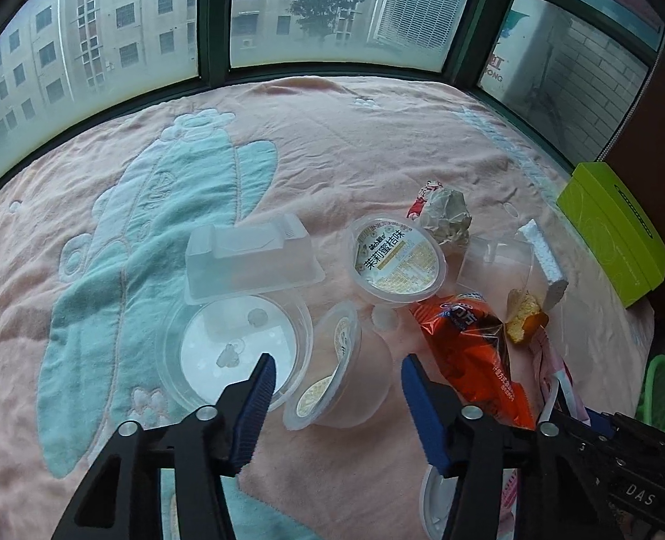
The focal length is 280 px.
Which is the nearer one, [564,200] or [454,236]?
[454,236]

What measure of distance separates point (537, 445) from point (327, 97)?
1.519 ft

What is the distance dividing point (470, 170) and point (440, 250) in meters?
0.20

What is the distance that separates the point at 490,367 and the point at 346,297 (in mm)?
104

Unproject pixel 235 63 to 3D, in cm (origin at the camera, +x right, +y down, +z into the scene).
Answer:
(-17.8, -38.5, 39.2)

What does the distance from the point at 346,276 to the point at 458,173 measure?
21.4 cm

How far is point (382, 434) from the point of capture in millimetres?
140

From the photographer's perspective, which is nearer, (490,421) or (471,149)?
(490,421)

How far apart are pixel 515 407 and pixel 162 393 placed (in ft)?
0.65

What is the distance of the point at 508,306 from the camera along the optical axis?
0.18 meters

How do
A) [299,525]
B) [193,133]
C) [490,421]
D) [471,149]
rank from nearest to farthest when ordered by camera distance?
[490,421]
[299,525]
[193,133]
[471,149]

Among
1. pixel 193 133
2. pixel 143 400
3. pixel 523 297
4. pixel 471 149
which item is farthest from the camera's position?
pixel 471 149

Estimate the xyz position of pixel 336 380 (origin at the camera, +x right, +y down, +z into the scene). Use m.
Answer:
(0.002, 0.043, 0.103)

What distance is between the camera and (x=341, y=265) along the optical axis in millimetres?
203

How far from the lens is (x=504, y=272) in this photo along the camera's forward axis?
0.559 feet

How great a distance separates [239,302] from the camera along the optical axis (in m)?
0.18

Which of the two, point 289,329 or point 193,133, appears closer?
point 289,329

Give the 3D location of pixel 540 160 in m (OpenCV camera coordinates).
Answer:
(0.411, -0.227, 0.414)

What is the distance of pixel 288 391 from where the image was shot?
149mm

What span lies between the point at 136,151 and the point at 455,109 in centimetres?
55.4

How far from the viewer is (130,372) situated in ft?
0.45

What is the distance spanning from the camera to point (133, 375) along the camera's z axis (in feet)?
0.45

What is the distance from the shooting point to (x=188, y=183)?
23.6cm
